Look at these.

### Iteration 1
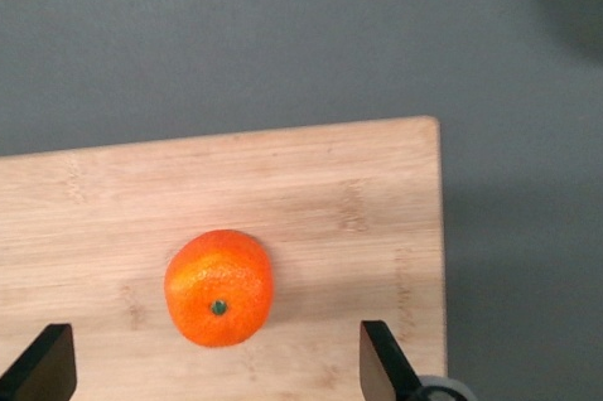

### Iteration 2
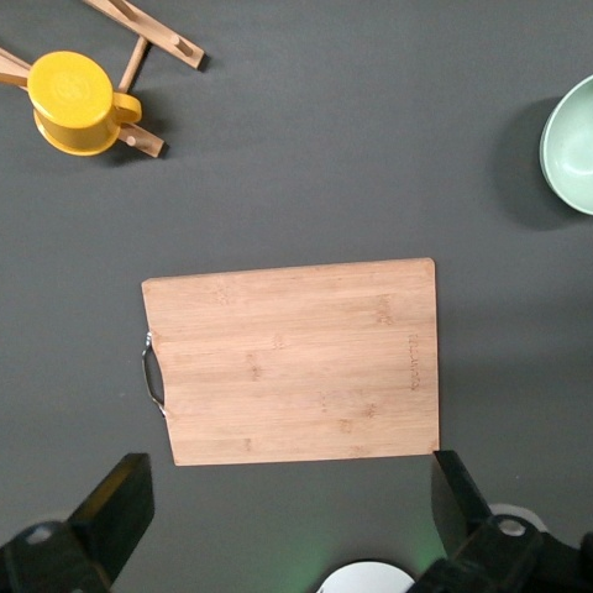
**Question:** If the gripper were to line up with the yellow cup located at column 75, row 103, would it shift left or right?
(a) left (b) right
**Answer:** (a)

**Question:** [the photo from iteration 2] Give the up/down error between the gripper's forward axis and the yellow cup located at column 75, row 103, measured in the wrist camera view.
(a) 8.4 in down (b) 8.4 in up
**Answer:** (b)

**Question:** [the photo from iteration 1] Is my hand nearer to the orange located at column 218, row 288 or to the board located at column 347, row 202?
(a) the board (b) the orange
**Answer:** (b)

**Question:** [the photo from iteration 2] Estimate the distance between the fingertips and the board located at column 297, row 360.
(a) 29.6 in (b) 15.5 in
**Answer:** (b)

